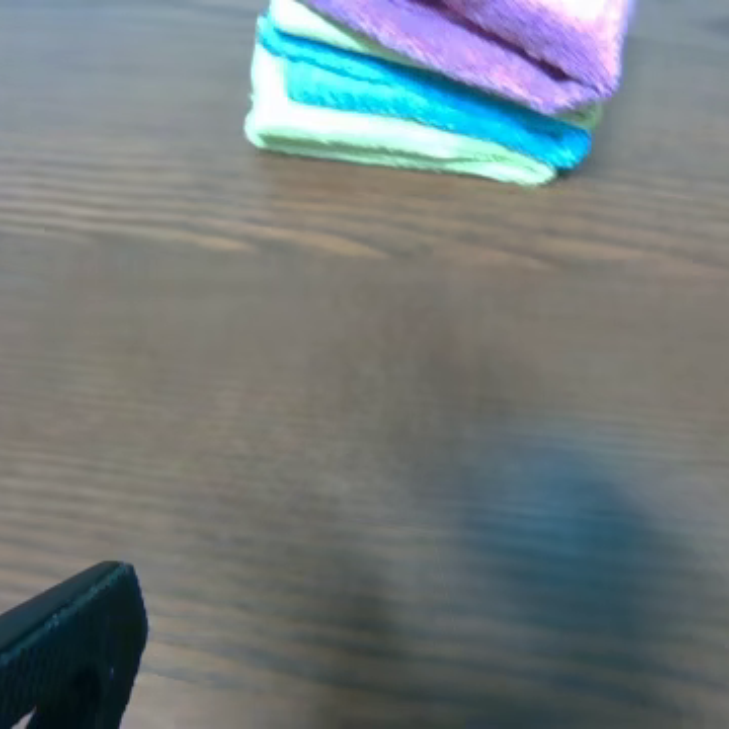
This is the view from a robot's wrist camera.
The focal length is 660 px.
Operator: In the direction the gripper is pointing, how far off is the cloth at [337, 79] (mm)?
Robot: 259
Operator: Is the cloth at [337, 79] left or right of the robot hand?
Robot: left
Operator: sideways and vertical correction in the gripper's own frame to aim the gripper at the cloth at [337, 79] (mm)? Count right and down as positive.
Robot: [-46, -58]
